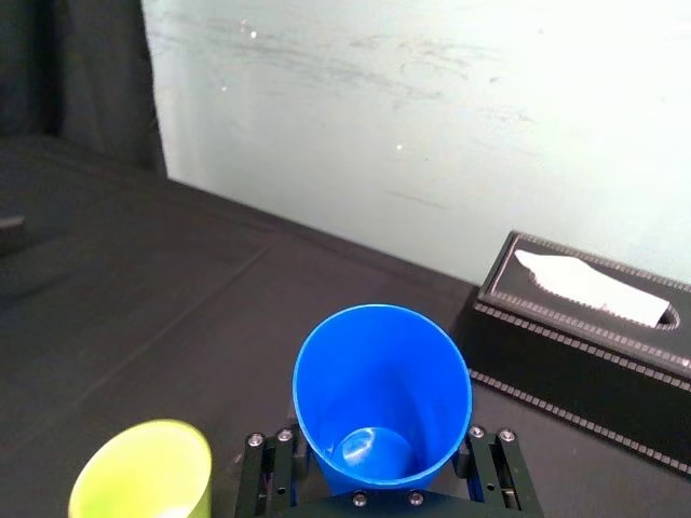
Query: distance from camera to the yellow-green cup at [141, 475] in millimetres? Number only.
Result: 241
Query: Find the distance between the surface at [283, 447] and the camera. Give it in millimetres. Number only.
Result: 148
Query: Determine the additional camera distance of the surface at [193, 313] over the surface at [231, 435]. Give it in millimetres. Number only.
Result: 106
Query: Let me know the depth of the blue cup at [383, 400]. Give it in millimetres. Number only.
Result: 187
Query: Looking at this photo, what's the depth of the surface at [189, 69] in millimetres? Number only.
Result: 893
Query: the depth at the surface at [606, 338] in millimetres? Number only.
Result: 307
